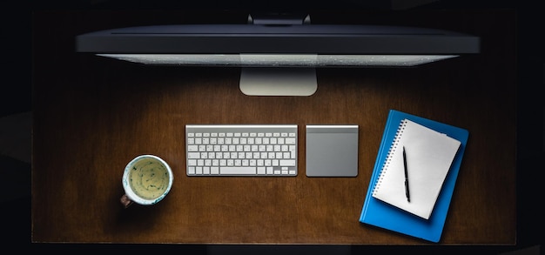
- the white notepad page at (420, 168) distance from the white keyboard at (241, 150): 0.43 m.
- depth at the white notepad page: 1.57 m.
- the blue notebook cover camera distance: 1.57 m.
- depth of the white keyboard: 1.59 m.
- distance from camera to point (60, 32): 1.59 m.
